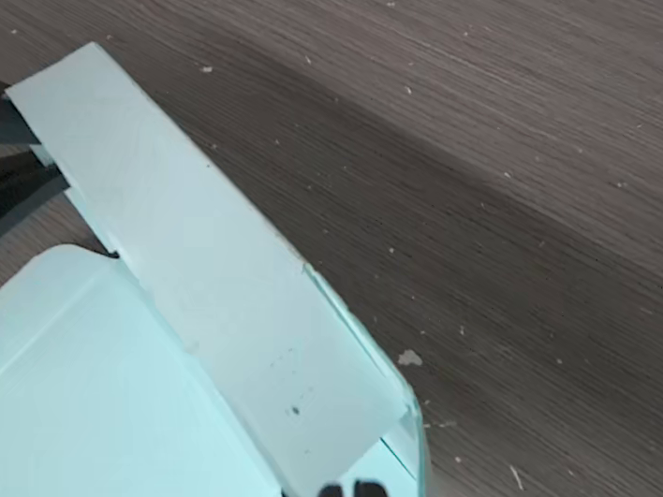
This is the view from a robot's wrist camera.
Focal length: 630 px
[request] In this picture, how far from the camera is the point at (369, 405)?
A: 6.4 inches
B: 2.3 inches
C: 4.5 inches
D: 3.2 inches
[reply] A: 6.4 inches
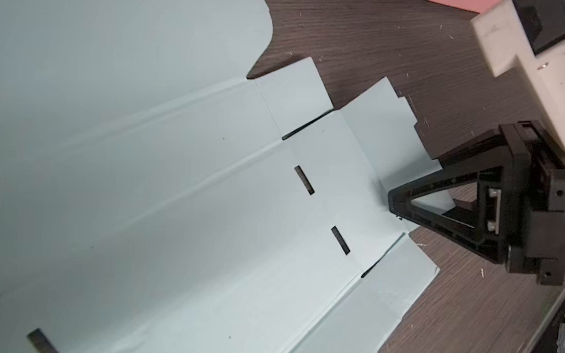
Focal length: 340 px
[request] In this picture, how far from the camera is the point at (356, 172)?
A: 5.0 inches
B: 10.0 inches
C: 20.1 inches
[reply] B: 10.0 inches
